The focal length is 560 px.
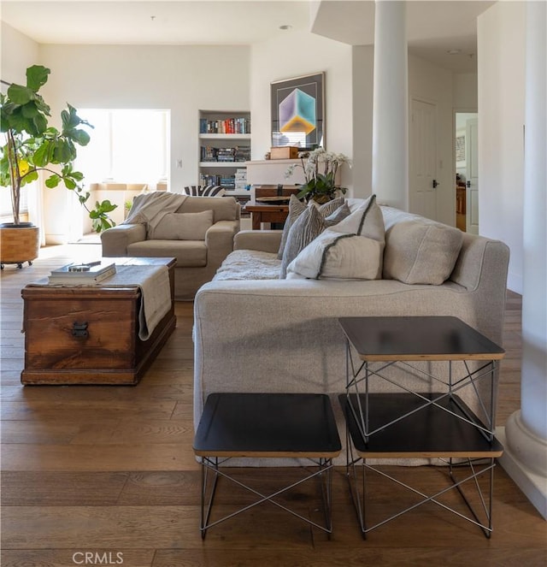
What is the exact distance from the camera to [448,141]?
774cm

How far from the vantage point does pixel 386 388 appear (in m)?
1.82

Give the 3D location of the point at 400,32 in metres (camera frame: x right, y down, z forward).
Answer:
(0.86, -1.70, 3.79)

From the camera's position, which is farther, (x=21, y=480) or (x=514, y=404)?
(x=514, y=404)

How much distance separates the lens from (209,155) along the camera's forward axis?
28.5 feet

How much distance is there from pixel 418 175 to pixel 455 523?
640 centimetres

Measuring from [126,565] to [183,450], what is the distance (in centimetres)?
63

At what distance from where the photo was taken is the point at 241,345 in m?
1.81

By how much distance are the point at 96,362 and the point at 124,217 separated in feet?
27.2

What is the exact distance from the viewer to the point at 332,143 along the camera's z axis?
703 centimetres

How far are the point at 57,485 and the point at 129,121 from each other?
1004 cm

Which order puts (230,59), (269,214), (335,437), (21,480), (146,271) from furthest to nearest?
(230,59) → (269,214) → (146,271) → (21,480) → (335,437)

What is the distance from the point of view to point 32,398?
2.49 metres

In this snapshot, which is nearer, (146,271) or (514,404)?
(514,404)

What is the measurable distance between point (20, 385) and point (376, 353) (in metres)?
2.01

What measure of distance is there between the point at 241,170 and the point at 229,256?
5.19 meters

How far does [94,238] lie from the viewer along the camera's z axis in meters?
9.38

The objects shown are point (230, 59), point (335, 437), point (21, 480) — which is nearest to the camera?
point (335, 437)

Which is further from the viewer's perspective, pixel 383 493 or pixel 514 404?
pixel 514 404

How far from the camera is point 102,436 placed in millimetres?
2098

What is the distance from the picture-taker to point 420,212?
7625 mm

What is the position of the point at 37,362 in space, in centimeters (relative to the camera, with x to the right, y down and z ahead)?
(-113, 38, 267)

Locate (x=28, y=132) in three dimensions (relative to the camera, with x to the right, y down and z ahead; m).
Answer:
(-2.47, -1.52, 5.61)
